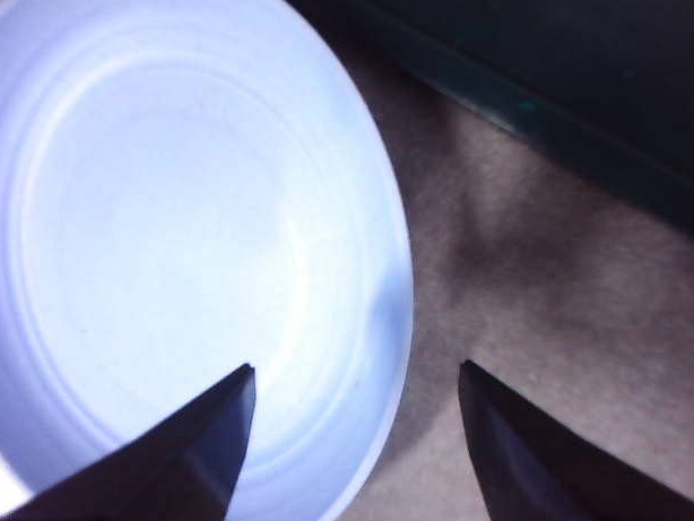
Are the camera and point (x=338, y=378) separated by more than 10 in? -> no
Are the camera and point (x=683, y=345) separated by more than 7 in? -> no
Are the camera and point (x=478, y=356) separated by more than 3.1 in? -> yes
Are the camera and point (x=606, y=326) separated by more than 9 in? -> no
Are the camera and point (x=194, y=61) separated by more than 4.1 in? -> yes
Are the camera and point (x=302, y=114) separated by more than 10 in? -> no
